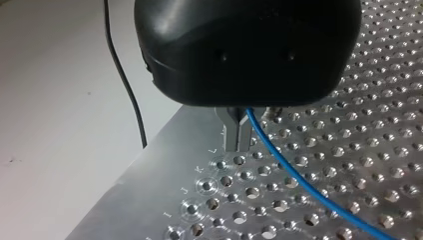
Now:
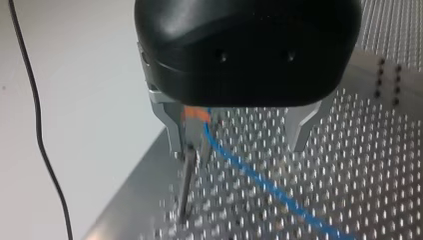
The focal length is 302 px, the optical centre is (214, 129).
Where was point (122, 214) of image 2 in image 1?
[200, 114]
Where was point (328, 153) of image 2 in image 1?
out of view
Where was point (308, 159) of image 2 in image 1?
out of view
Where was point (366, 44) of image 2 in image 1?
out of view
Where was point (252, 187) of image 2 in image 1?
[363, 84]
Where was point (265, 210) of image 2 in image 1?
[386, 106]
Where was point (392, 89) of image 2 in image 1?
out of view
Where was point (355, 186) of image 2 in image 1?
out of view
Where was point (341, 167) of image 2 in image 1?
out of view
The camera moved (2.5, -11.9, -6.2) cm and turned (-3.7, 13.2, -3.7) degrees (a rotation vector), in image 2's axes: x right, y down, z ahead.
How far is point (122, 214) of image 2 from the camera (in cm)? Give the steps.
Same point in image 1: (200, 114)
Lens distortion: small
Without the rotation = (200, 114) rotated by (3.7, -13.2, 3.7) degrees = (130, 90)
Disparity in y = 90 − 214 = -124 px
Pixels from centre = 90 − 129 = -39 px
Depth = (focal length × move down − pixels from centre × move ahead) / disparity = (302 × (-11.9) − (-39) × (-6.2)) / (-124) = (-3593.8 − 241.8) / (-124) = -3835.6 / (-124) = 30.9 cm
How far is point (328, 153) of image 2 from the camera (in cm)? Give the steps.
Same point in image 1: out of view, so can't triangulate
Depth by eye ≈ 39.9 cm
